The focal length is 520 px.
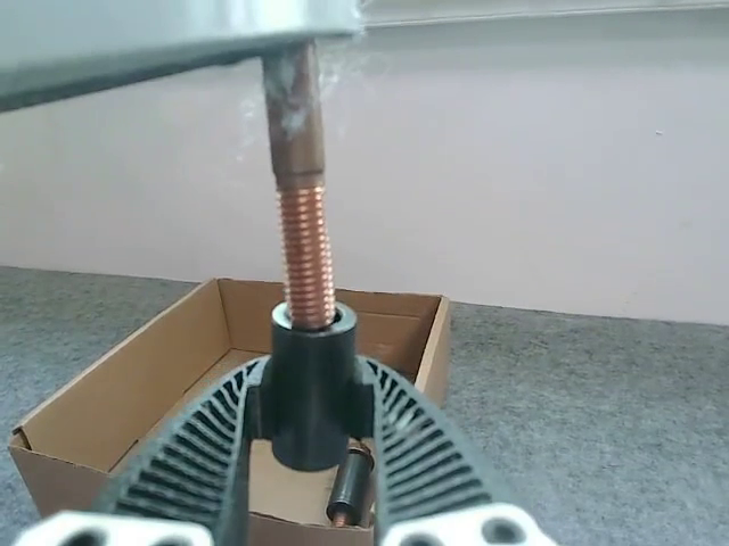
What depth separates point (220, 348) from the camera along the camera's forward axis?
1.297ft

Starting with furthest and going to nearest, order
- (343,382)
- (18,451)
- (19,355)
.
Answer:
(19,355) > (18,451) > (343,382)

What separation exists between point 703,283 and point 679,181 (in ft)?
0.278

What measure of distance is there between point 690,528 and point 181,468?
265 millimetres

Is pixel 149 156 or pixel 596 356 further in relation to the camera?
pixel 149 156

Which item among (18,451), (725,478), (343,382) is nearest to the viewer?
(343,382)

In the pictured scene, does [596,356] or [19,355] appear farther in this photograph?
[19,355]

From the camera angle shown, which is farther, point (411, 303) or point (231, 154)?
point (231, 154)

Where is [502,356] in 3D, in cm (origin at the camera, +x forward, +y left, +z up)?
(39.1, -10.9, -7.0)

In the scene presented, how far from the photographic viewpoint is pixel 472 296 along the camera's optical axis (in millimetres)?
469

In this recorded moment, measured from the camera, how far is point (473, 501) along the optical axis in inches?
3.18

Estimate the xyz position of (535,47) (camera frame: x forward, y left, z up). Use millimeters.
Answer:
(379, -129, 158)

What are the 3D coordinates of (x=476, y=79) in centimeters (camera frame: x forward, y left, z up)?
(39.9, -9.1, 14.2)

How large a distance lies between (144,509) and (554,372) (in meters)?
0.341

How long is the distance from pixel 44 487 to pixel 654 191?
0.429 metres

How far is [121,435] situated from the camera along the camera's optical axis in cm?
29.6

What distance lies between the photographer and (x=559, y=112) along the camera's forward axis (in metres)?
0.392

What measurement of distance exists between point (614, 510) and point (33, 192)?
608mm

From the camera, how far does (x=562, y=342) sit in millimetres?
403

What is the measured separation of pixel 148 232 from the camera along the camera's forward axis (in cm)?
54.5

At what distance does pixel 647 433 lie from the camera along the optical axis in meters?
0.307

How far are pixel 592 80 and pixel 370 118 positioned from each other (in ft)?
0.555

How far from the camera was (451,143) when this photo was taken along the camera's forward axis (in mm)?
423
